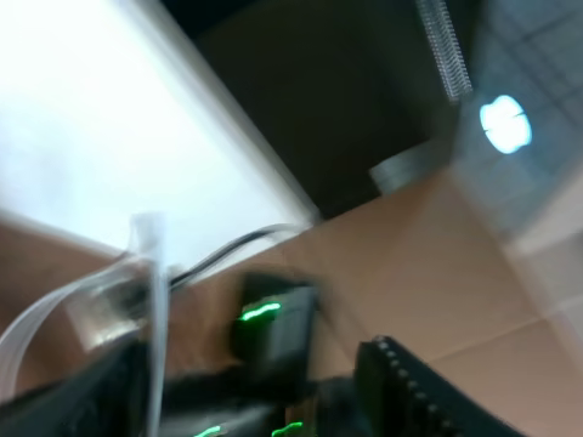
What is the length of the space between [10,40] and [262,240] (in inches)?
29.62

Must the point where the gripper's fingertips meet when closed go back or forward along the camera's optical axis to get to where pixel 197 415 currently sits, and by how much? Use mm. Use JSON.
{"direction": "forward", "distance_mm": 142}

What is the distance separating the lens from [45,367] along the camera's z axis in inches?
20.75

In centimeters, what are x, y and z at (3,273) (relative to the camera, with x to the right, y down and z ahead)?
(-41.1, 7.9, 52.5)

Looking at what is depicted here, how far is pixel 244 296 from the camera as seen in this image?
256 mm

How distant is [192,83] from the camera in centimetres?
50.4

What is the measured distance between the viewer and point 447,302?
37.04 inches

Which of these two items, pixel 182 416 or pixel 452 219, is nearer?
pixel 182 416

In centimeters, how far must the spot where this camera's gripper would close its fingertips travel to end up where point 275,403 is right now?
18.7

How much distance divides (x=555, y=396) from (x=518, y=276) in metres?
0.25

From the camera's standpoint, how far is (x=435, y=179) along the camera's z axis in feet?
3.38

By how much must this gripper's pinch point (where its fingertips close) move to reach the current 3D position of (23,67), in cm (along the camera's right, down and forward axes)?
(-27.4, -19.4, 29.7)

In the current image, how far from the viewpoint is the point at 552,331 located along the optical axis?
875 mm

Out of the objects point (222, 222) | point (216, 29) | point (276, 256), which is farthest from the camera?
point (276, 256)

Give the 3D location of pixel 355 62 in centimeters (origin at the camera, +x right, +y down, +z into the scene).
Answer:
(11.8, -29.3, 75.3)

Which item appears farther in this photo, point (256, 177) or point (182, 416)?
point (256, 177)

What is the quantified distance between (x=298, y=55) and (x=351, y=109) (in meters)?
0.20

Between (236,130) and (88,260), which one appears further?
(88,260)

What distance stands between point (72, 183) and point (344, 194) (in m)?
0.71

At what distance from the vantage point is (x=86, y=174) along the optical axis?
1.878ft

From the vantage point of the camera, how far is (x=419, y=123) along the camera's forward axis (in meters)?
0.99

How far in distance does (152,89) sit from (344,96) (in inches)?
17.30

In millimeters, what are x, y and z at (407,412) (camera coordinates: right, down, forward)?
(21, 35, 74)

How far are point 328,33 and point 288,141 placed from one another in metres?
0.24

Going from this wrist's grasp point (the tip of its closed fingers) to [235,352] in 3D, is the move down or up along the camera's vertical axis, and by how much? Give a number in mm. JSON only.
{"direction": "down", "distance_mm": 56}

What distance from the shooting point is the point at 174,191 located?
69.8cm

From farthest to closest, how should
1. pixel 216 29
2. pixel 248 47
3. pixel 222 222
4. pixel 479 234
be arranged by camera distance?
pixel 479 234 → pixel 222 222 → pixel 248 47 → pixel 216 29
